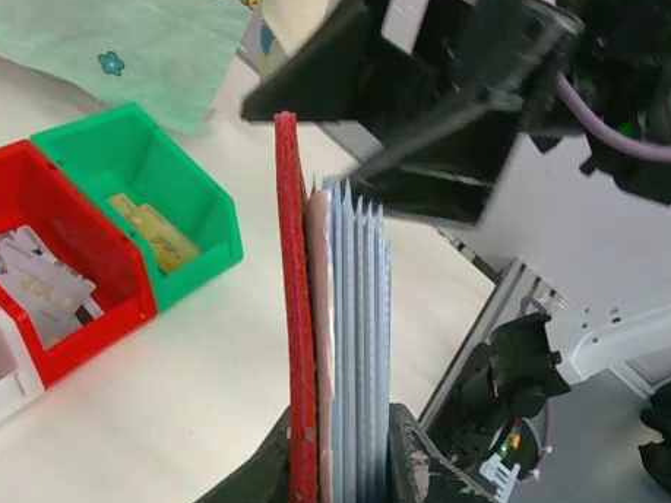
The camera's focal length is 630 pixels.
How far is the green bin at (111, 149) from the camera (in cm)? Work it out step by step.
True size ≈ 18.1 cm
Opposite edges: (92, 117), (212, 277)
Size in pixels = √((212 − 92)² + (277 − 117)²) = 200 px
Depth = focal length × true size / size in pixels = 630 × 18.1 / 200 = 57.0 cm
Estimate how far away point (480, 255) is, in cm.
96.2
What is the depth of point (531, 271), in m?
0.943
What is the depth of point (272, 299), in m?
0.672
